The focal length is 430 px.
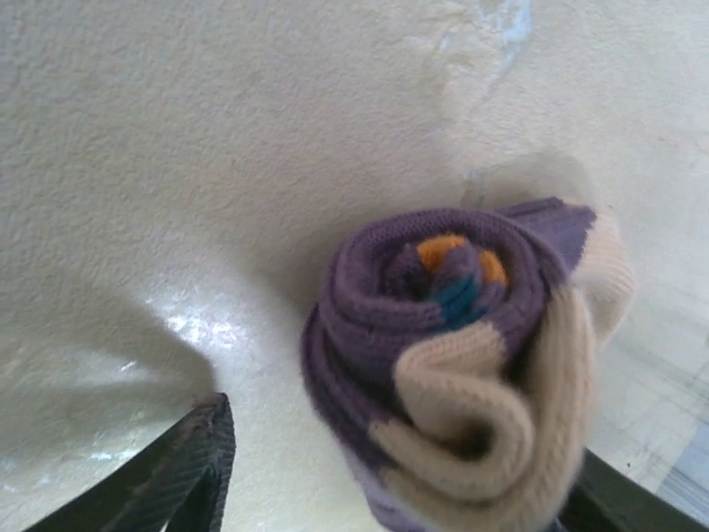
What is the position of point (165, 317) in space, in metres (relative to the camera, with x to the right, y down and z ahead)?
(-0.037, 0.011, 0.085)

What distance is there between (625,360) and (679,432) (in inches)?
11.49

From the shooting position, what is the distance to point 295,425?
119mm

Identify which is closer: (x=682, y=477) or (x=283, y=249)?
(x=283, y=249)

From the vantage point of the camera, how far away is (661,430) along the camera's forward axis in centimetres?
38.9

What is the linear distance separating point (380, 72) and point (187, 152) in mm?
42

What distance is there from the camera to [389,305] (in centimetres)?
7.4

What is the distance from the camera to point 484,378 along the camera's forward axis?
0.219 feet

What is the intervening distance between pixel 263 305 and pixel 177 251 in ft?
0.077

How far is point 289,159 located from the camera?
0.280 ft

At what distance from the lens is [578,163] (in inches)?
5.52

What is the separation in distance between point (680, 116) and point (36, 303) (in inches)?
8.33

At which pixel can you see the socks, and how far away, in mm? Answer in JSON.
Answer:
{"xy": [465, 355], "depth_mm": 68}

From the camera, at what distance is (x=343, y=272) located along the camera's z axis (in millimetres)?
82

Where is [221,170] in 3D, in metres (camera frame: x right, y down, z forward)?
(-0.024, -0.017, 0.079)

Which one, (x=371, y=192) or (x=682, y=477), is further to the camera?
(x=682, y=477)

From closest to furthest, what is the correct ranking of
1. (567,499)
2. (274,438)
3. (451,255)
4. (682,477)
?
(567,499) < (451,255) < (274,438) < (682,477)

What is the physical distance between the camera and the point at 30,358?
7.5 cm
